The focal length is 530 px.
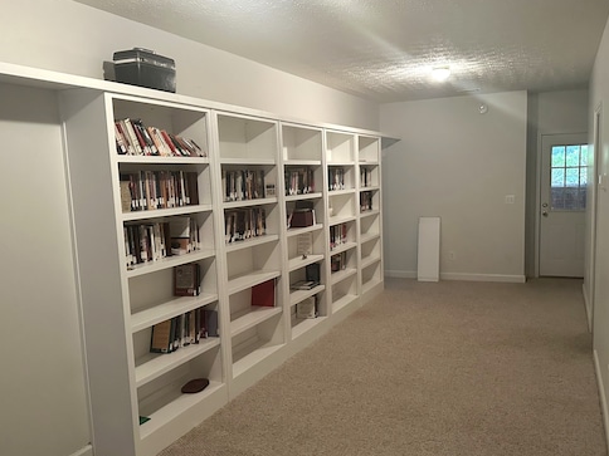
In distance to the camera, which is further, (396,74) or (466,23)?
(396,74)

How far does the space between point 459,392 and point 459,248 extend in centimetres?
405

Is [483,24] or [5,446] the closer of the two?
[5,446]

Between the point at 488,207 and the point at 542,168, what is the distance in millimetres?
944

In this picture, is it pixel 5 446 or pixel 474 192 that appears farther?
pixel 474 192

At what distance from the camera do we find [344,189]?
19.1 feet

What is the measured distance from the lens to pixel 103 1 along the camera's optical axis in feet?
9.71

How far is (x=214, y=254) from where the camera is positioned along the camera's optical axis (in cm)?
345

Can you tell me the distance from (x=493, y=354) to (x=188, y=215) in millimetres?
2720

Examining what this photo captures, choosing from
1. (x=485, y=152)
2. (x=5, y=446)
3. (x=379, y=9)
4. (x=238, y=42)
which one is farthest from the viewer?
(x=485, y=152)

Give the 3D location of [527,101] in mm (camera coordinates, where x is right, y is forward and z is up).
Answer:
(2962, 6988, 1682)

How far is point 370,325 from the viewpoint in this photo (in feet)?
17.3

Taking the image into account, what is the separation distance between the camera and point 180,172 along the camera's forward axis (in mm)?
3354

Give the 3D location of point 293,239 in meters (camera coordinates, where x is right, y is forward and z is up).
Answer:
(-0.10, 5.14, -0.11)

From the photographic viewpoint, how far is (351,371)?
13.4ft

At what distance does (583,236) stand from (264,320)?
4981mm

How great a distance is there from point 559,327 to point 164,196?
12.9 ft

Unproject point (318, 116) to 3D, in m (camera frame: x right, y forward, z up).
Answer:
(0.16, 5.81, 1.23)

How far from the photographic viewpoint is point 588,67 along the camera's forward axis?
211 inches

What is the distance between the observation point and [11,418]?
8.33 ft

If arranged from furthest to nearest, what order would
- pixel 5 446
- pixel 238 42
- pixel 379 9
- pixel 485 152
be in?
pixel 485 152 > pixel 238 42 > pixel 379 9 > pixel 5 446

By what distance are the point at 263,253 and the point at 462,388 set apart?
187 centimetres

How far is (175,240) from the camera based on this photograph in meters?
3.41
